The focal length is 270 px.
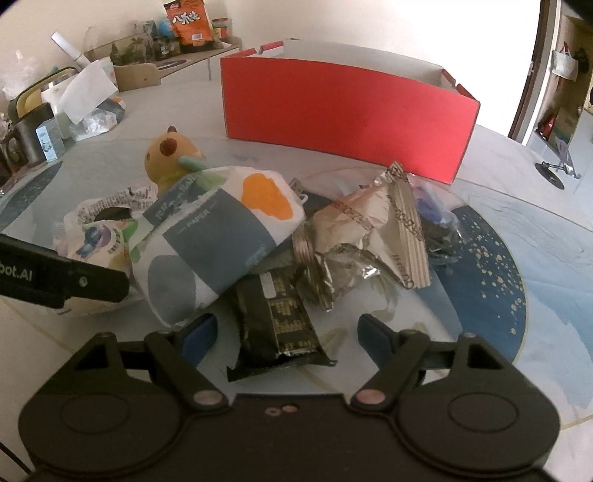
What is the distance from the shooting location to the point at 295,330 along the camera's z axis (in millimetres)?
135

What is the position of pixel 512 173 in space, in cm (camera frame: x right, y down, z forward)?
(35.1, -12.7, 31.9)

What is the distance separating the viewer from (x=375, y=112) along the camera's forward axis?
0.241 metres

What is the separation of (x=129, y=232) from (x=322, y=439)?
158 millimetres

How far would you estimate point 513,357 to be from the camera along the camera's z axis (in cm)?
14.2

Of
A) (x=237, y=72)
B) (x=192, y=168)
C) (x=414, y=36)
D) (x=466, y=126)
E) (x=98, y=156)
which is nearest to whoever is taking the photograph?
(x=192, y=168)

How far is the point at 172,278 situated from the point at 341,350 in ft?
0.341

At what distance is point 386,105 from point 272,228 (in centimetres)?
18.4

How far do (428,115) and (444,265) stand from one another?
0.148 meters

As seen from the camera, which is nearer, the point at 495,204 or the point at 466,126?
the point at 466,126

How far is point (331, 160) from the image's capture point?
11.41 inches

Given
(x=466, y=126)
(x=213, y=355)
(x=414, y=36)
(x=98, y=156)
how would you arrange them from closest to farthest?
(x=213, y=355)
(x=466, y=126)
(x=98, y=156)
(x=414, y=36)

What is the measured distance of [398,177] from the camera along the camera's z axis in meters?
0.178

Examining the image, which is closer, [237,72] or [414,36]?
[237,72]

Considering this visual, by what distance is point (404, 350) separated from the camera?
7.7 centimetres

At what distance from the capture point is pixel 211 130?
343 millimetres

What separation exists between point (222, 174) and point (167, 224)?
44mm

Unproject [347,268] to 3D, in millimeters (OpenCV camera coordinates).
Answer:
(34, 9, 163)

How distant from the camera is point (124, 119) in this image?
0.410 m

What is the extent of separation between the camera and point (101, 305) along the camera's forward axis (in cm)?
14.0

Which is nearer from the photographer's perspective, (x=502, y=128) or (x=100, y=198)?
(x=100, y=198)

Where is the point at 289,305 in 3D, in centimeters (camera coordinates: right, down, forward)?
(-0.1, 2.7, 14.1)

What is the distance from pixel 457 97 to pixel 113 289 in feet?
1.020
